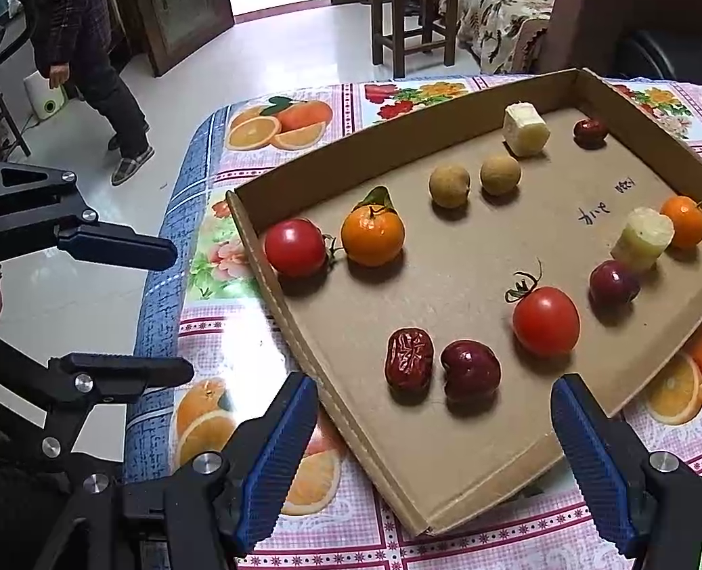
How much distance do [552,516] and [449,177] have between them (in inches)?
7.63

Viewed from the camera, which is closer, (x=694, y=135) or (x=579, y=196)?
(x=579, y=196)

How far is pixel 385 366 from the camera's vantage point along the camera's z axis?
0.19 metres

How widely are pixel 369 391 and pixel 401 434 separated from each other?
0.087ft

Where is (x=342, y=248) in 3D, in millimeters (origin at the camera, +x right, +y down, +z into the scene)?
(-5, -22, 246)

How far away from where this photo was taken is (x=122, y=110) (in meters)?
1.49

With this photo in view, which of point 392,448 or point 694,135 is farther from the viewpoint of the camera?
point 694,135

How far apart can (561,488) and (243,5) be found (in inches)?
148.05

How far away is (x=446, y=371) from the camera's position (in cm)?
18.4

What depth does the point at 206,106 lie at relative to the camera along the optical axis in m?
1.89

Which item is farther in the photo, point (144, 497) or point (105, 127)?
point (105, 127)

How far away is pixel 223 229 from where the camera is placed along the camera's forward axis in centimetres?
26.6

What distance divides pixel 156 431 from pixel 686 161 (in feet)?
1.28

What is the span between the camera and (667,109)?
30.4 centimetres

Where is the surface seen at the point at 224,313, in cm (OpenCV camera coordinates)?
(-7.3, 1.6, 23.0)

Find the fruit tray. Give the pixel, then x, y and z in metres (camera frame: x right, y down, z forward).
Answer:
(489, 474), at (0.060, 0.088, 0.170)

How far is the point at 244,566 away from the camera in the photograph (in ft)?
0.50

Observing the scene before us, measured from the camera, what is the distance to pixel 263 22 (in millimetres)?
2506
